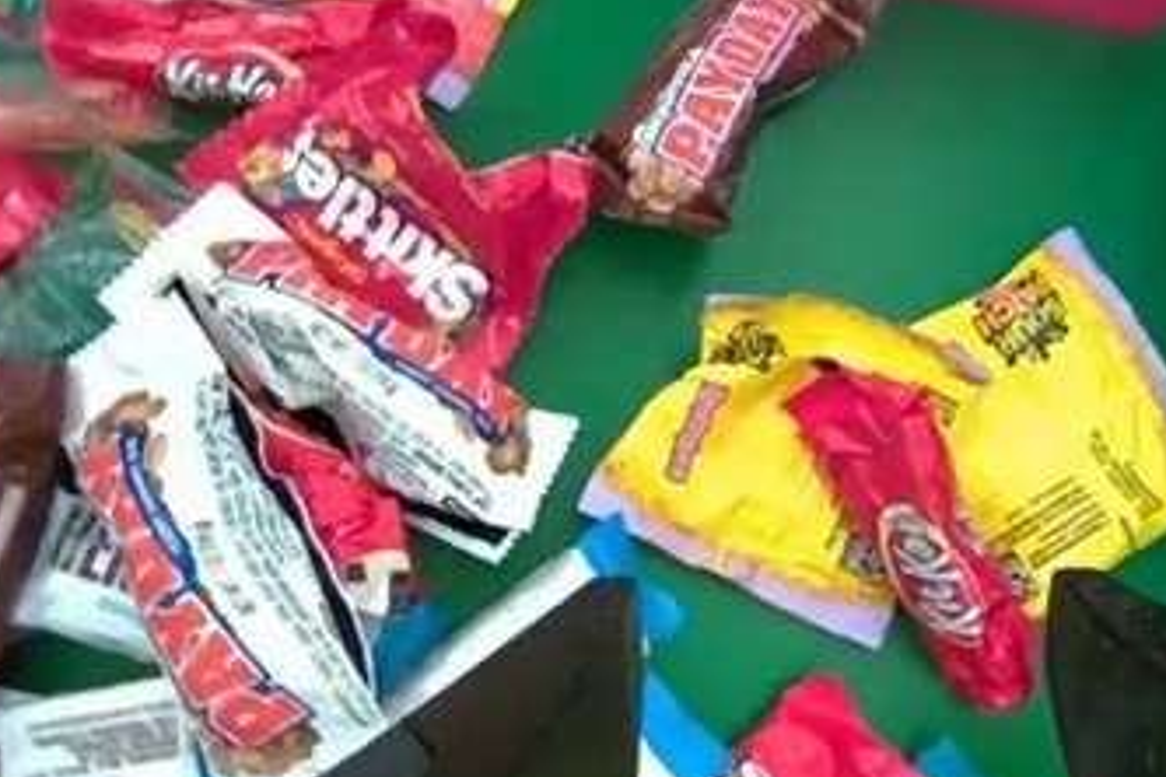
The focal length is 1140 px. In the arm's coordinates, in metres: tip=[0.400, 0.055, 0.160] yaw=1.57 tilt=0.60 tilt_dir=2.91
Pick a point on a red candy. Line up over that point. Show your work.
Red candy: at (859, 414)
Going straight down, the gripper lands at: (670, 683)
Offset right in the image ≈ 0.039 m
Offset up in the image ≈ 0.058 m
Image right, in the arm's axes = (cos(yaw), sin(yaw)) = (cos(1.57), sin(1.57)) = (0.001, 1.000)
Image up, in the arm's axes = (-sin(yaw), cos(yaw)) = (-1.000, 0.001)
Move = offset right * image right + offset up * image up = 0.039 * (0.001, 1.000) + 0.058 * (-1.000, 0.001) = (-0.058, 0.039) m
New position = tip + move = (0.400, 0.055) + (-0.058, 0.039) = (0.342, 0.094) m
Length of the move = sqrt((-0.058)^2 + 0.039^2) = 0.070 m
Lined up to begin with (within 0.02 m)? 0.070 >= 0.02, so no
